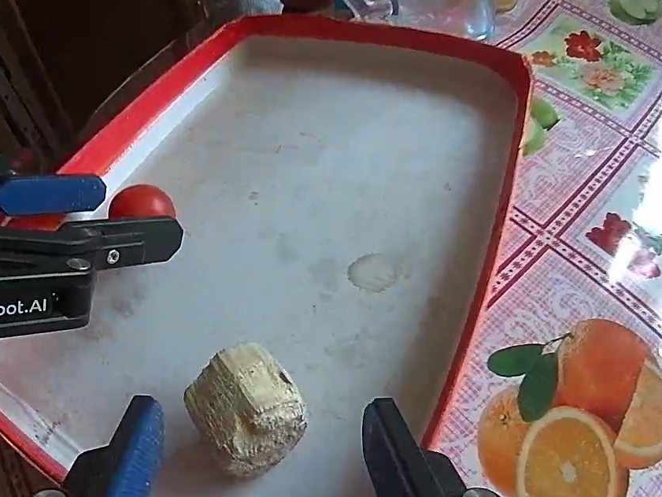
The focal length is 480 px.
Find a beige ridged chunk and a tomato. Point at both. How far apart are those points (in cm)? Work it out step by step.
Beige ridged chunk: pixel (248, 419), depth ≈ 13.6 cm
Tomato: pixel (143, 200), depth ≈ 21.1 cm
Offset across the image ≈ 9.1 cm
Depth offset = 21.1 - 13.6 = 7.5 cm
Distance = √(offset across the image² + depth offset²) = √(9.1² + 7.5²) = 11.8 cm
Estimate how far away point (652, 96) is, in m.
0.239
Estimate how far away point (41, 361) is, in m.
0.200
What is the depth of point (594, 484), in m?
0.128
